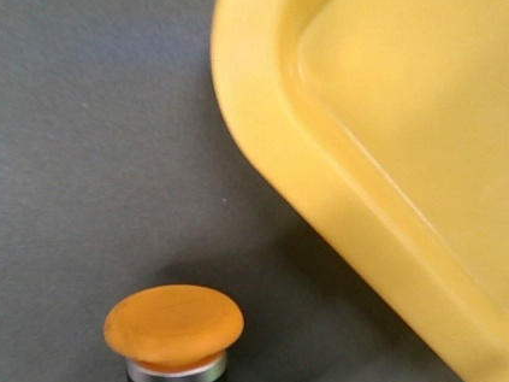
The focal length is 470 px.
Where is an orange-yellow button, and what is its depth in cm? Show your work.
Position in the image: (172, 328)
Edges: (104, 328), (242, 328)
Span in pixels = 242 - 104 = 138 px
True span ≈ 3.8 cm
Depth = focal length × true span / span in pixels = 470 × 3.8 / 138 = 12.9 cm
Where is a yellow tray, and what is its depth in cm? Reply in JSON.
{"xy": [408, 101], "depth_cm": 13.4}
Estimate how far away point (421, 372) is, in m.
0.164
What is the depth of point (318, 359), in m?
0.161
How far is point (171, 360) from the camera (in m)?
0.122
